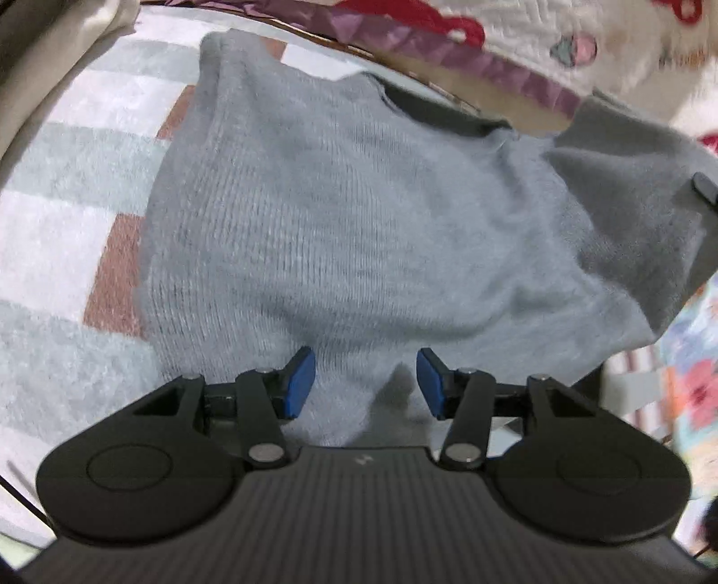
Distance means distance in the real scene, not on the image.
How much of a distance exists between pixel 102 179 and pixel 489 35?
1.468 ft

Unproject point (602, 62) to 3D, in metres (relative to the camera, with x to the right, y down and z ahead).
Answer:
(0.344, -0.306, 0.306)

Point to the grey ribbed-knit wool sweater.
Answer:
(359, 216)

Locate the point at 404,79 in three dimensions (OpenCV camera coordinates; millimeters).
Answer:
(58, -257, 380)

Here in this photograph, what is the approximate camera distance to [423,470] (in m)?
0.06

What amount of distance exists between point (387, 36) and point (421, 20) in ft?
0.17

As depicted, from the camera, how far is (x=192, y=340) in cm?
12.4

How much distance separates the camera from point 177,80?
0.22m

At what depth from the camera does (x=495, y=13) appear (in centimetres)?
29.8

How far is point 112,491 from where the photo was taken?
0.128 ft

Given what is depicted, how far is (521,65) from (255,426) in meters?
0.50

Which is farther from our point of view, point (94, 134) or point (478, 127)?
point (478, 127)

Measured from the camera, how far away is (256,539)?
0.126 ft

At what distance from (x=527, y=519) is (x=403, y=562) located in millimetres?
22

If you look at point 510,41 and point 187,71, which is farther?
point 510,41

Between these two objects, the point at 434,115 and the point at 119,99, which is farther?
the point at 434,115

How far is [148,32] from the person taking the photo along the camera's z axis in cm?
23.2

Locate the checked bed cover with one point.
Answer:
[67,234]

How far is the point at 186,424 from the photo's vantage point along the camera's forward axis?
63mm
